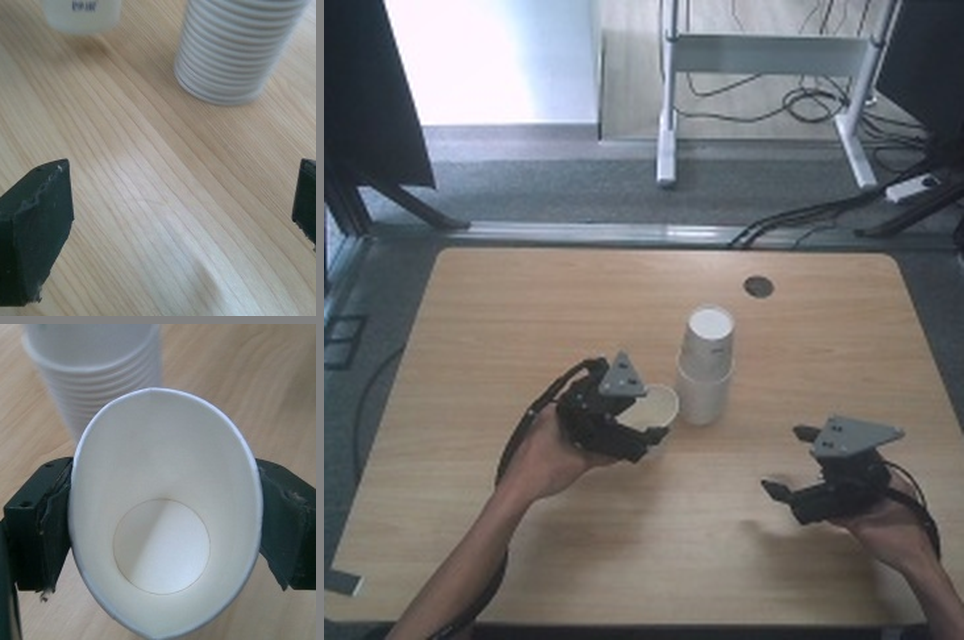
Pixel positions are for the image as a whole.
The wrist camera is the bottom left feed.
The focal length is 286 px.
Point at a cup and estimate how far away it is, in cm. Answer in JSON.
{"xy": [166, 541], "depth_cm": 12.4}
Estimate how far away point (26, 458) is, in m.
0.233
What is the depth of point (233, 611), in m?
0.170
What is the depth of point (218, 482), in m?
0.109
